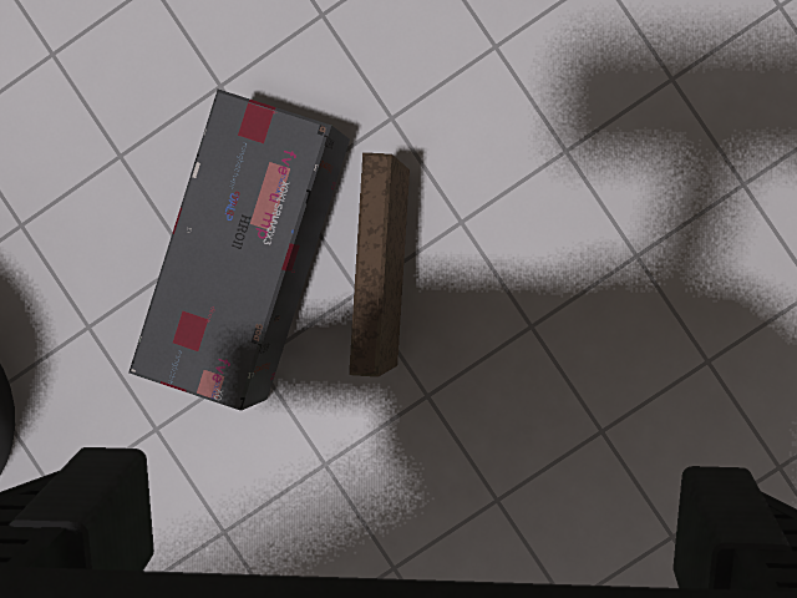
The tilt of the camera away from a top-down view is 8°.
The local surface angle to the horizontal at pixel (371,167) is 1°.
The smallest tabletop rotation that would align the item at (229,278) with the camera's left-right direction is 72°.
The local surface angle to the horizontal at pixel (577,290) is 0°.
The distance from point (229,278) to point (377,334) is 40 mm.
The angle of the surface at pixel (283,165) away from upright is 90°.
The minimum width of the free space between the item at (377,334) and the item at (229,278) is 11 mm.
